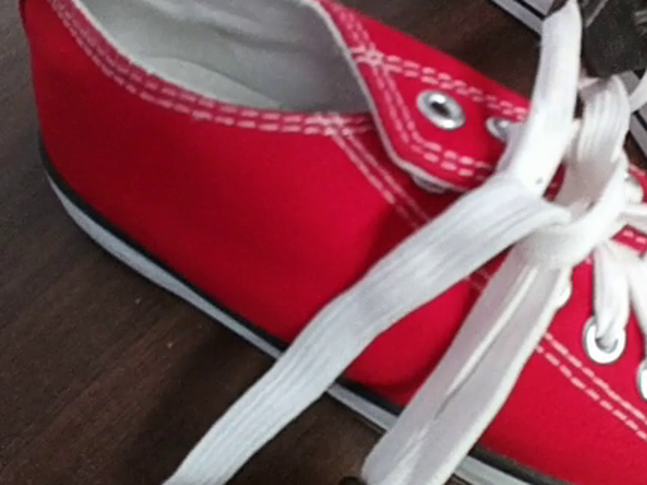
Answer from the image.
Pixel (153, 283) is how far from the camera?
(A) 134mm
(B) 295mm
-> A
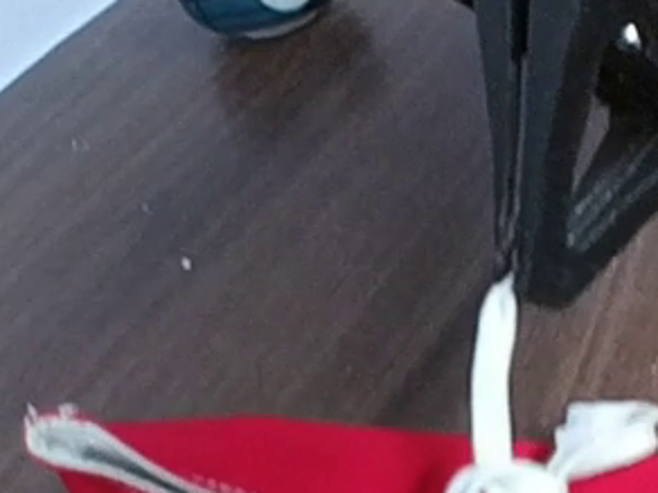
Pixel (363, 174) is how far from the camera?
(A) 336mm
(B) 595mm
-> A
